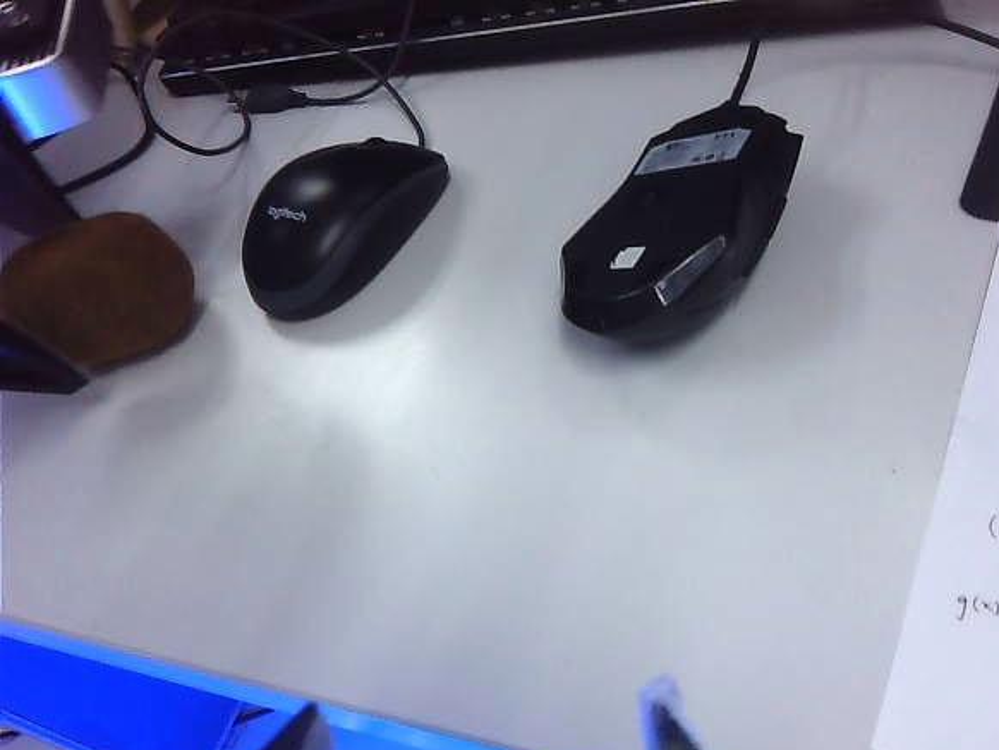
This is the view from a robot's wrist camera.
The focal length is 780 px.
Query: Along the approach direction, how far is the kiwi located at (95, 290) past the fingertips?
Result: 22.0 centimetres
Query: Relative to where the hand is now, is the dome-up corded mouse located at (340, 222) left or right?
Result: Left
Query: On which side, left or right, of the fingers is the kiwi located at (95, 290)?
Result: Left
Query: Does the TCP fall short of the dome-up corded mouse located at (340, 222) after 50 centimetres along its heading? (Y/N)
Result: N
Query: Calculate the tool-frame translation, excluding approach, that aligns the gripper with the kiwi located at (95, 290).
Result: Left 17.7 centimetres, then down 3.9 centimetres
